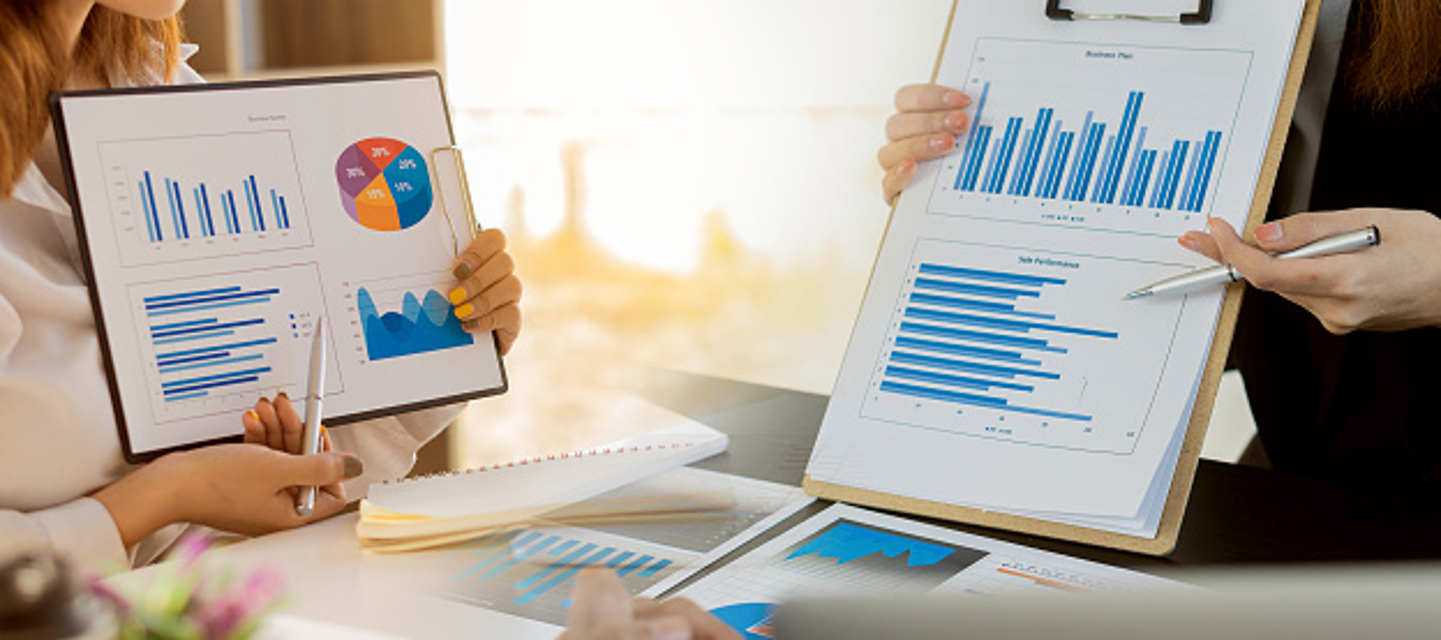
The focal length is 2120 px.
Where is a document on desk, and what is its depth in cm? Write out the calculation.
Location: (617, 544)
Endpoints: (437, 594), (802, 493)
Apparent span = sqrt((802 - 437)**2 + (594 - 493)**2) = 379 px
Real span ~ 20.4 cm
Distance = focal length * real span / apparent span = 2120 * 20.4 / 379 = 114.1 cm
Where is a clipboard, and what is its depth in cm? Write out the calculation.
Location: (273, 248)
Endpoints: (75, 220), (449, 271)
Apparent span = sqrt((449 - 75)**2 + (271 - 220)**2) = 377 px
Real span ~ 21.8 cm
Distance = focal length * real span / apparent span = 2120 * 21.8 / 377 = 122.6 cm
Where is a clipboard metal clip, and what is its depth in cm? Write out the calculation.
Location: (463, 195)
Endpoints: (446, 146), (458, 257)
Apparent span = sqrt((458 - 446)**2 + (257 - 146)**2) = 112 px
Real span ~ 6.8 cm
Distance = focal length * real span / apparent span = 2120 * 6.8 / 112 = 128.7 cm
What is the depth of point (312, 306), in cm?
123.7
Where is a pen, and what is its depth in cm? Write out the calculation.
Location: (1232, 276)
Endpoints: (1125, 296), (1379, 234)
Apparent span = sqrt((1379 - 1125)**2 + (296 - 234)**2) = 261 px
Real span ~ 14.4 cm
Distance = focal length * real span / apparent span = 2120 * 14.4 / 261 = 117.0 cm
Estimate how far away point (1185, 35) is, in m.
1.234
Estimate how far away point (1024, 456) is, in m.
1.202
